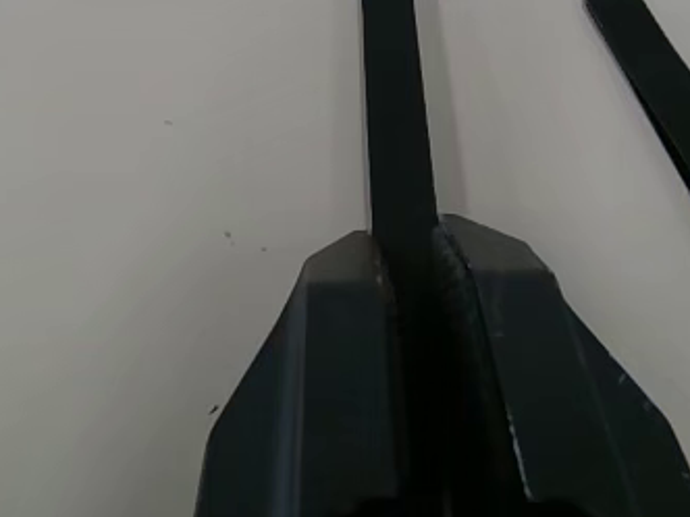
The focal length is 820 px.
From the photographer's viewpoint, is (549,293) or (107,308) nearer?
(549,293)

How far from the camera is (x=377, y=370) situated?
6.6cm

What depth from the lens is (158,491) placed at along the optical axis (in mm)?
90

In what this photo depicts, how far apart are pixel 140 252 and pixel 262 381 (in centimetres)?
4.2

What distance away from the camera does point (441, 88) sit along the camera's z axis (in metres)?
0.12

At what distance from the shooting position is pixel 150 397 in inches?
3.72

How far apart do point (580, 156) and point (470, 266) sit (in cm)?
4.4

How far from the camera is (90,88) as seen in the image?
0.12 m

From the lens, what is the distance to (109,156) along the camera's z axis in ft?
0.36

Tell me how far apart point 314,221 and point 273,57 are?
0.03 m

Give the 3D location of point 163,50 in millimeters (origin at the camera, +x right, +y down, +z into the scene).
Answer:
(-27, -31, 120)

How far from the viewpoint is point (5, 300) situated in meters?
0.10

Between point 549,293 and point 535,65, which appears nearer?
point 549,293

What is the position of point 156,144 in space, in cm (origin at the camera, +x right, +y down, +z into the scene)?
(-2.6, -1.6, 11.2)

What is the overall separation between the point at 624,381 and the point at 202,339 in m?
0.05

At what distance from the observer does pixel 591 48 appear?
4.82 inches

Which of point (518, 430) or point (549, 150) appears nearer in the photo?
point (518, 430)

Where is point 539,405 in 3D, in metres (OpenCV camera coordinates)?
(0.015, 0.011, 0.065)

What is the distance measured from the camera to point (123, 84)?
117mm

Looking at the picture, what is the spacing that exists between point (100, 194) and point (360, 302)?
0.168ft
